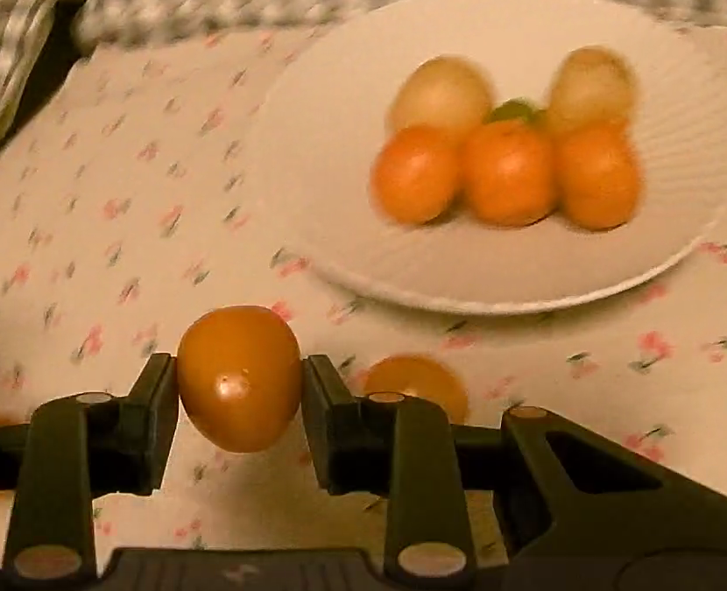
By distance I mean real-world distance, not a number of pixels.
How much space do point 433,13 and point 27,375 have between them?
27.2 cm

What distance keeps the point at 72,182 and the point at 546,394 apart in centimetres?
28.5

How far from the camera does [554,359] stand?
0.233 m

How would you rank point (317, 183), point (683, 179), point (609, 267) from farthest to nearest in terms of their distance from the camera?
point (317, 183)
point (683, 179)
point (609, 267)

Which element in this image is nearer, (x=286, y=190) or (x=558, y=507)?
(x=558, y=507)

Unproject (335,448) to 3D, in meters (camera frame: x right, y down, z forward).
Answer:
(-0.004, 0.025, 0.104)

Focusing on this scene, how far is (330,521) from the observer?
0.692ft

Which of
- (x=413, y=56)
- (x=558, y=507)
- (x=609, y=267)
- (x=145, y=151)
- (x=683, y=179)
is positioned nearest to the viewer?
(x=558, y=507)

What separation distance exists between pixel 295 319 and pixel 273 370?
13.3 centimetres

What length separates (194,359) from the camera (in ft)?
0.438

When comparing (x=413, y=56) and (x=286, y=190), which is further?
(x=413, y=56)

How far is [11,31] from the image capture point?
38.6cm

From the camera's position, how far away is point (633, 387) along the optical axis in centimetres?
21.9

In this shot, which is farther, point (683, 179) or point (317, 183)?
point (317, 183)

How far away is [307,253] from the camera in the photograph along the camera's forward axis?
8.88 inches

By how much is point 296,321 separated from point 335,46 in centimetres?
14.4

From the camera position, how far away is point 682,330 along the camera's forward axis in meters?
0.229

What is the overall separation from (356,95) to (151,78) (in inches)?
7.08

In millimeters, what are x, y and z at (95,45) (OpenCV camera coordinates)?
(-202, -192, 444)

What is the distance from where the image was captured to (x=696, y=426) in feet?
0.676

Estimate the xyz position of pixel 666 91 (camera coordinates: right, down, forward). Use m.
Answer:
(0.141, -0.086, 0.263)

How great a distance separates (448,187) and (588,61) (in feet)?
0.256

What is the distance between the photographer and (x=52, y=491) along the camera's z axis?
6.7 cm
